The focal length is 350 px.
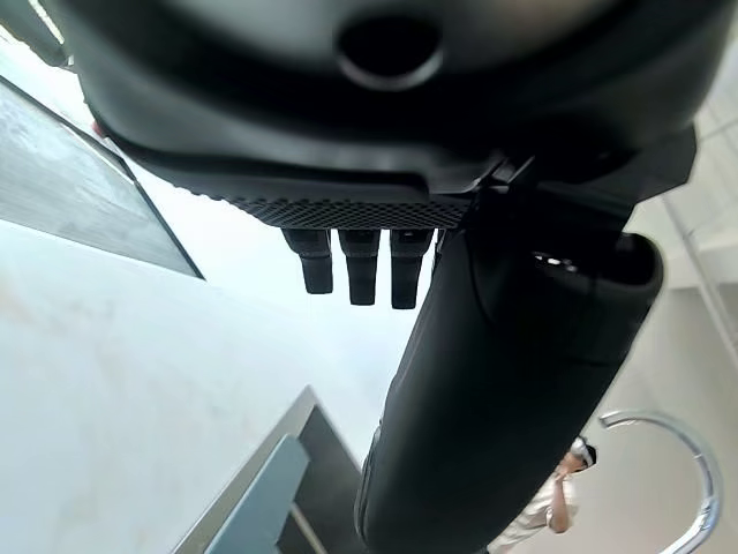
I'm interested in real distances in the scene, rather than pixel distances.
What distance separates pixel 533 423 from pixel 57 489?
0.441ft

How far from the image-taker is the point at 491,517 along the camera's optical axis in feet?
0.244

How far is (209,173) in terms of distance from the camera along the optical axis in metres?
0.062

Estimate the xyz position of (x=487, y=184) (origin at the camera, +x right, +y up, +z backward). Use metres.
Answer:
(0.017, 0.018, -0.060)

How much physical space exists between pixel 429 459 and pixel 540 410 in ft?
0.082

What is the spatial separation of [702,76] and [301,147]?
55 millimetres

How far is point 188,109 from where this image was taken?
0.052 meters

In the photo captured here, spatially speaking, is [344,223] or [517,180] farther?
[344,223]

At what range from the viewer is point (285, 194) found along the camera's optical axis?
6.7 centimetres

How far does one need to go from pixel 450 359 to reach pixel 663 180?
0.045m

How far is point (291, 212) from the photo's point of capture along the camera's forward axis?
77mm

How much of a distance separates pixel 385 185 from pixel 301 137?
0.015 meters

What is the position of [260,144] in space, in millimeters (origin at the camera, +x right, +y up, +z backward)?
(-20, 24, -57)

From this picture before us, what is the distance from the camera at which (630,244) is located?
0.190 feet

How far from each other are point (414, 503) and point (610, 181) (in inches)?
2.92

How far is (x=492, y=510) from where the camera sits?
73 millimetres

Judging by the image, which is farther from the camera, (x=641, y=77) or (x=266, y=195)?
(x=266, y=195)

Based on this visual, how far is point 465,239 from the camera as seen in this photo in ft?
0.194

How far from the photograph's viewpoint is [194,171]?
61 mm

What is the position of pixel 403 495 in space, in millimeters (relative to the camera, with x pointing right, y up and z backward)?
(4, -46, -78)

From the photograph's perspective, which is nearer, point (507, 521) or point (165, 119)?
point (165, 119)
